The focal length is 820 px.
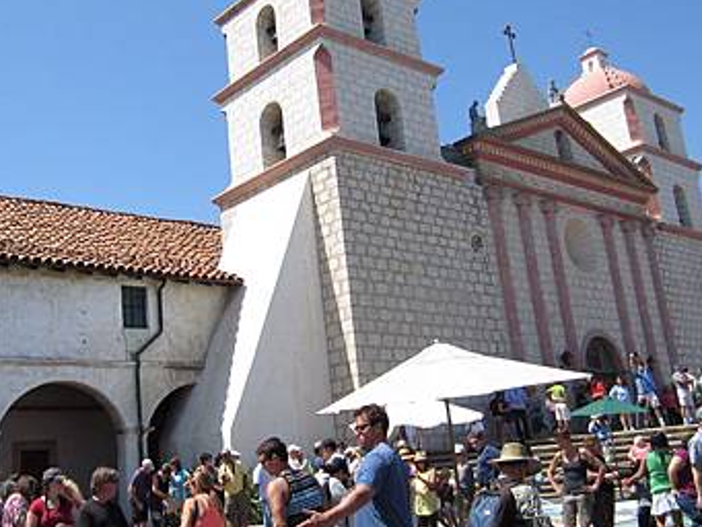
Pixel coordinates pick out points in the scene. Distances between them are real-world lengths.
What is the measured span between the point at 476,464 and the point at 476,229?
487 inches

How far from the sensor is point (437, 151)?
23.4 meters

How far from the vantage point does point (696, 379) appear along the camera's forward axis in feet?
92.3

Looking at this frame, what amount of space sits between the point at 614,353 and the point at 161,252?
1436cm

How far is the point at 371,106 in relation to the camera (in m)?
22.1

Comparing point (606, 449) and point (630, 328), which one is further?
point (630, 328)

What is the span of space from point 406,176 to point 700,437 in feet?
42.5

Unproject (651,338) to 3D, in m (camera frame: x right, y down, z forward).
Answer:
(9.88, 2.44, 28.37)

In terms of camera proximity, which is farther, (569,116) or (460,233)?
(569,116)

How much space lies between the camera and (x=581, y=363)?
985 inches

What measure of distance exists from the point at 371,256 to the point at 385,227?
39.8 inches

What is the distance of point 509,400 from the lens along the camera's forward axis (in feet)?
67.6

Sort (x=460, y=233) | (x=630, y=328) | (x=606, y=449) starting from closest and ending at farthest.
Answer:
(x=606, y=449)
(x=460, y=233)
(x=630, y=328)

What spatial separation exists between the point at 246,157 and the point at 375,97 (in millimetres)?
4009

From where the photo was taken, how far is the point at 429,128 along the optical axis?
77.0ft

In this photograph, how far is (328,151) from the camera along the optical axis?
2056 centimetres

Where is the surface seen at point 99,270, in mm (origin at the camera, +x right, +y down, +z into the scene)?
(-5986, 170, 19254)

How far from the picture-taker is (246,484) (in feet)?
54.5

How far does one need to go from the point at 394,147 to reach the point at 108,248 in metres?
8.23

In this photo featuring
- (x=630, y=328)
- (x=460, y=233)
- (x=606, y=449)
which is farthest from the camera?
(x=630, y=328)

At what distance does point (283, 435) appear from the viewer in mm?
19379

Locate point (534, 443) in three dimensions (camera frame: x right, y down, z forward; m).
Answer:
(4.43, 4.37, 20.83)

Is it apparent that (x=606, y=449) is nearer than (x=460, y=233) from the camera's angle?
Yes
